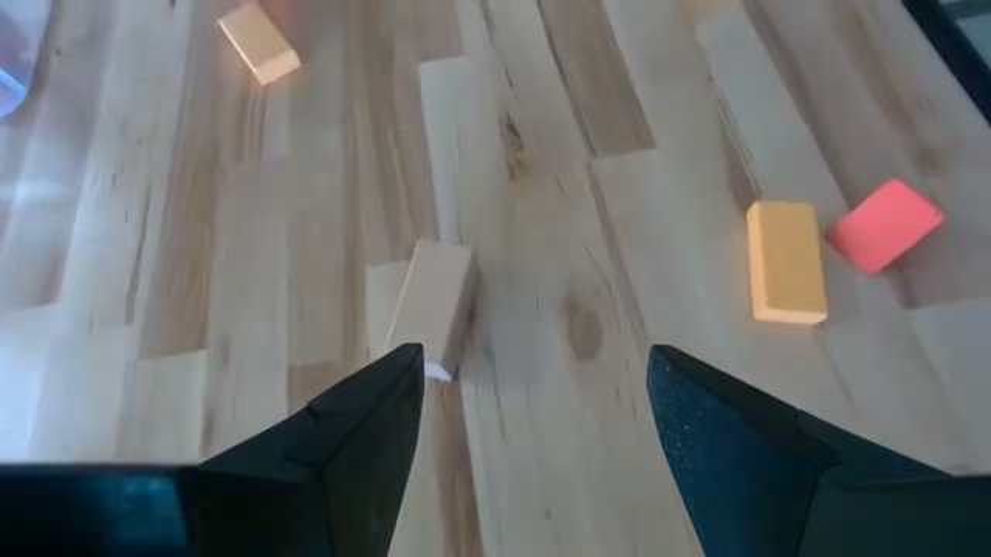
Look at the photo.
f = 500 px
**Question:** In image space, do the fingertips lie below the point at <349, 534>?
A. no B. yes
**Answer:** A. no

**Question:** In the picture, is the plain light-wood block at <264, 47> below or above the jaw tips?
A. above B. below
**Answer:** A. above

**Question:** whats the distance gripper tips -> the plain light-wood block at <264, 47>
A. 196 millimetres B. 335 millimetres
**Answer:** B. 335 millimetres

